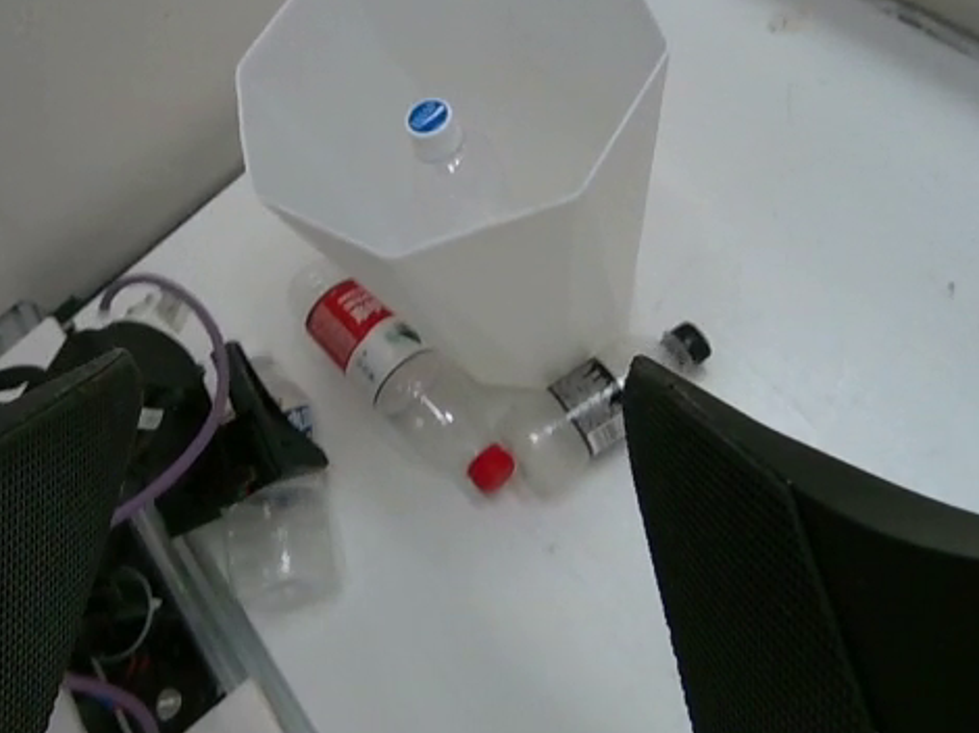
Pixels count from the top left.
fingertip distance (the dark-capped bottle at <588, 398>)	416 millimetres
